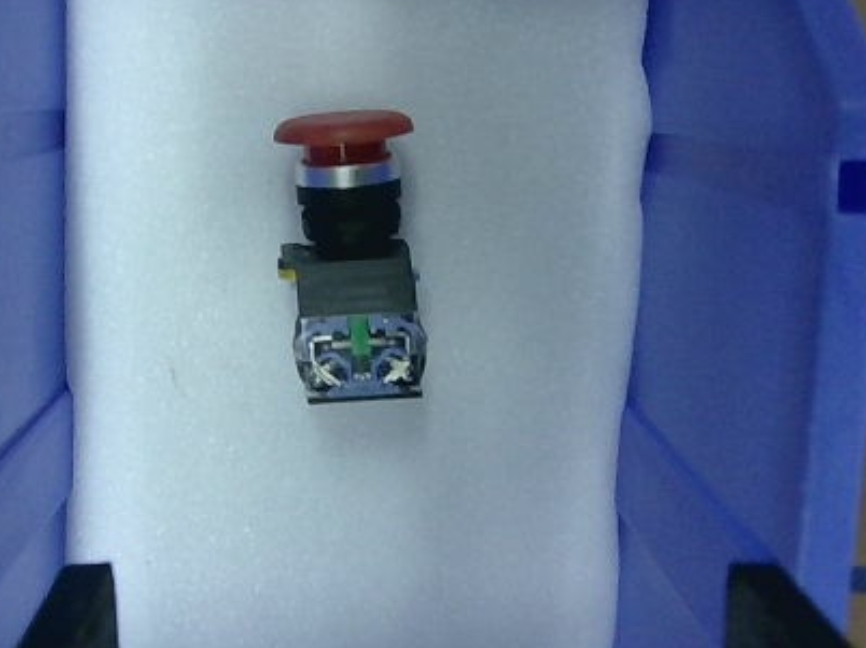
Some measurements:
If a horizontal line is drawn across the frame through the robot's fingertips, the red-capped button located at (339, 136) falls above it.
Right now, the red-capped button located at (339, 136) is 13.1 centimetres from the gripper tips.
